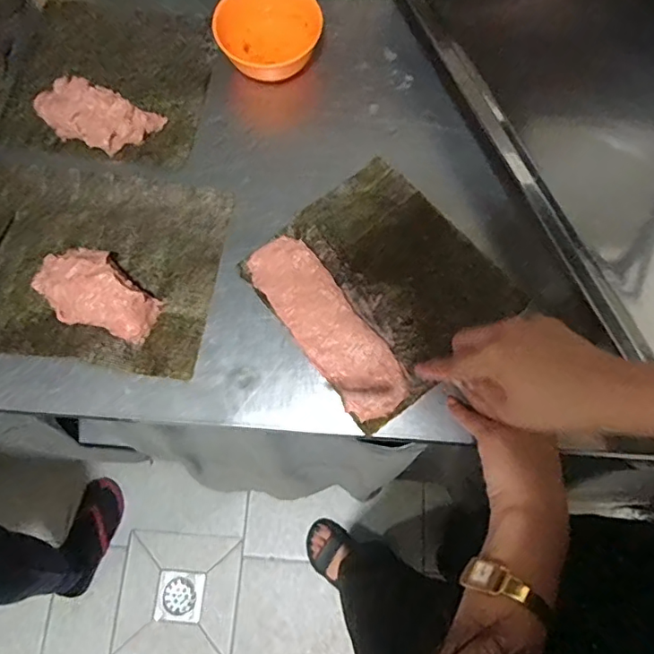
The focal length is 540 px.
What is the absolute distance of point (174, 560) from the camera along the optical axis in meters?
1.20

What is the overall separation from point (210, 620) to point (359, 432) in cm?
94.9

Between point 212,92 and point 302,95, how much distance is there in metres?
0.09

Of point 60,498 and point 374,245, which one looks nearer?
point 374,245

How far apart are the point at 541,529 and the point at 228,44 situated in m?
0.53

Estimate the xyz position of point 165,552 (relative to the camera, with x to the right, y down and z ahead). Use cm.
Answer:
(-35.9, 50.0, 120.2)

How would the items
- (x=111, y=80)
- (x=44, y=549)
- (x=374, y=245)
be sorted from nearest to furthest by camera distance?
(x=374, y=245) < (x=111, y=80) < (x=44, y=549)

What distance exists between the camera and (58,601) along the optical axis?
115.9 cm

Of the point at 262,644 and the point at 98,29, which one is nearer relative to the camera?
the point at 98,29

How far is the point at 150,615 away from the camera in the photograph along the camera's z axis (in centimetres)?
117.1

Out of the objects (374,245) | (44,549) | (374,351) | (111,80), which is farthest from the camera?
(44,549)

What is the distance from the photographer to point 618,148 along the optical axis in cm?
53.4

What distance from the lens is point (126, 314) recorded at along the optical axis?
469mm

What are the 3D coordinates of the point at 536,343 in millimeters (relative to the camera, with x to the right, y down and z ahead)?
(131, 10, 338)

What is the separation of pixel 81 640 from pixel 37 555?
21.5 centimetres

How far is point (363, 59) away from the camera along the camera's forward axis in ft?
1.88

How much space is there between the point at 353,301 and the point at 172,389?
17.7cm

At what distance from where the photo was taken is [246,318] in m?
0.49

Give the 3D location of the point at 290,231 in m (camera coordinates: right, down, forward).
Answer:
(-0.034, -0.089, 0.507)

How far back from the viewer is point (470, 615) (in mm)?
321

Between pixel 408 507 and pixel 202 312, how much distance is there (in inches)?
34.81

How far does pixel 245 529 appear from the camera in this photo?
1227 millimetres
